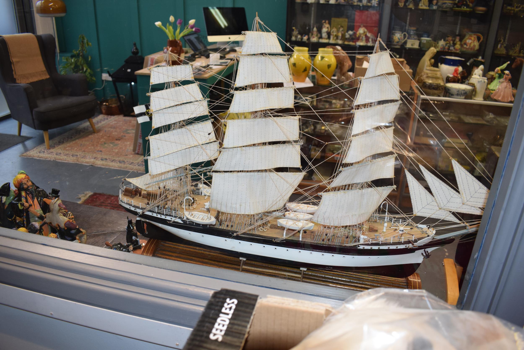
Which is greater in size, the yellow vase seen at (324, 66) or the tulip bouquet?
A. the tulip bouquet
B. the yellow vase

A. the tulip bouquet

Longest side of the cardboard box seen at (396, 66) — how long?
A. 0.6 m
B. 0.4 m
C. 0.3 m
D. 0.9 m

B. 0.4 m

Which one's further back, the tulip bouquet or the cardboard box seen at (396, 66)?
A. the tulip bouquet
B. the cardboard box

A. the tulip bouquet

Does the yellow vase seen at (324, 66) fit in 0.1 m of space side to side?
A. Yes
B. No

B. No

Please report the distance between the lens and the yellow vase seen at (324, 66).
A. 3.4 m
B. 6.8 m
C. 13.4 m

A. 3.4 m

